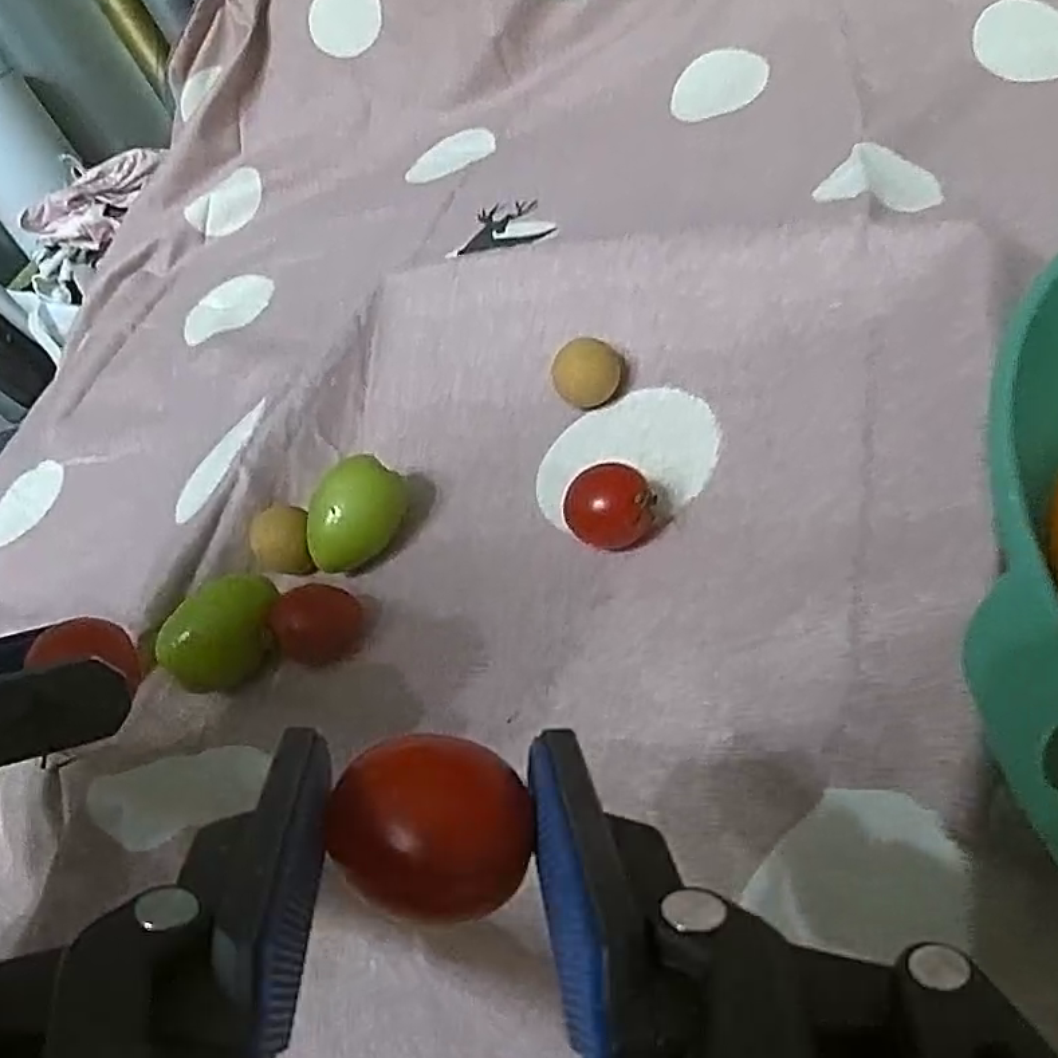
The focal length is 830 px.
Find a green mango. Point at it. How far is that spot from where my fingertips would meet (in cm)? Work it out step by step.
Where the fingertips would meet: at (443, 773), depth ~ 12.9 cm
Green mango: at (212, 642), depth ~ 28.1 cm
Forward = object depth - fingertip depth = 28.1 - 12.9 = 15.2 cm
Right of the fingertips ~ -8.0 cm
Down from the fingertips ~ -0.3 cm
Distance = sqrt(forward**2 + right**2 + down**2) = sqrt(15.2**2 + (-8.0)**2 + (-0.3)**2) = 17.2 cm
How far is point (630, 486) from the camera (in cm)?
24.7
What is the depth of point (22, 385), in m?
1.41
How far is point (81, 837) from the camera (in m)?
0.24
